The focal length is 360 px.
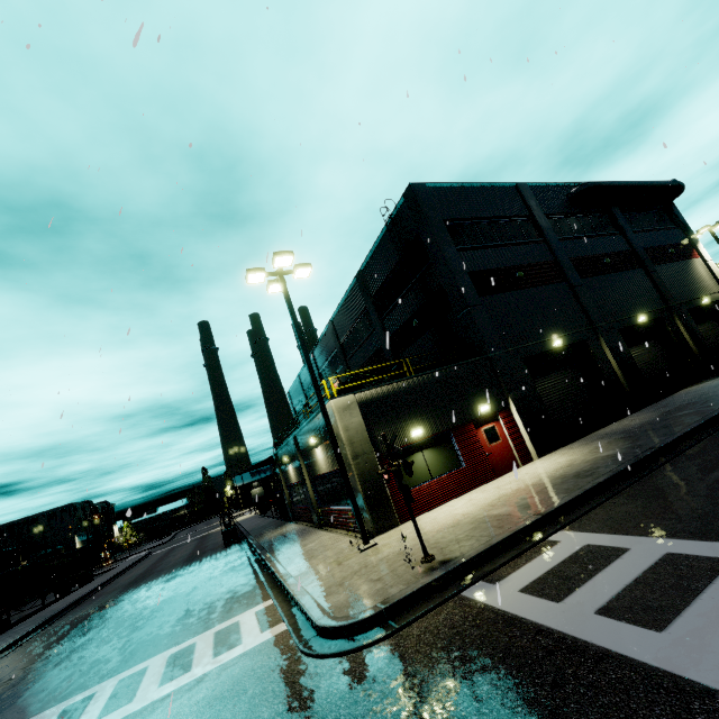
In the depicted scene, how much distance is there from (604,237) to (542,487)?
20884mm

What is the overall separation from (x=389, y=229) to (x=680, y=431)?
1693 cm

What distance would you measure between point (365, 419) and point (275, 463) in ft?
53.6

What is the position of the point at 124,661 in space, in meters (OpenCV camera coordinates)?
(-6.29, 8.06, 9.61)

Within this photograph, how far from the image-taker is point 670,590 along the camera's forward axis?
15.3 ft

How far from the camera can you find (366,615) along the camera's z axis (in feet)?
21.1

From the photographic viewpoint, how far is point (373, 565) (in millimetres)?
9133

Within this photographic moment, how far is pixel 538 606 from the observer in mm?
5367

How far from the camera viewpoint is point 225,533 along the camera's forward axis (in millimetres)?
26688

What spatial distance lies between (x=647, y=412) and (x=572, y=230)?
12436 millimetres

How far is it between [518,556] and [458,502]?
549cm

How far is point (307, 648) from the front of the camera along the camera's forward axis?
6473 mm

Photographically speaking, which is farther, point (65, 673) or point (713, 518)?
point (65, 673)

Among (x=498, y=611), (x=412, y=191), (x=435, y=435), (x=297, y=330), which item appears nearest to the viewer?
(x=498, y=611)

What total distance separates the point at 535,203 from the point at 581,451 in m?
15.8

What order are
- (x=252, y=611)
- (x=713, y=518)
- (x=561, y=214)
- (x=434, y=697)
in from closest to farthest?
(x=434, y=697) → (x=713, y=518) → (x=252, y=611) → (x=561, y=214)

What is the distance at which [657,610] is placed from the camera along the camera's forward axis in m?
4.39

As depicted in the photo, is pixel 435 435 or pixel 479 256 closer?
pixel 435 435

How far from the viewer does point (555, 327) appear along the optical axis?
19094 millimetres

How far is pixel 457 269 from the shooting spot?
1786cm

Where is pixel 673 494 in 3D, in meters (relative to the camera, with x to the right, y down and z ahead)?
(6.60, 2.85, 7.56)

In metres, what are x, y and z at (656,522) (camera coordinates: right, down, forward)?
(5.46, 3.01, 6.61)

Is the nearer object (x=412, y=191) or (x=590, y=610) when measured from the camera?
(x=590, y=610)
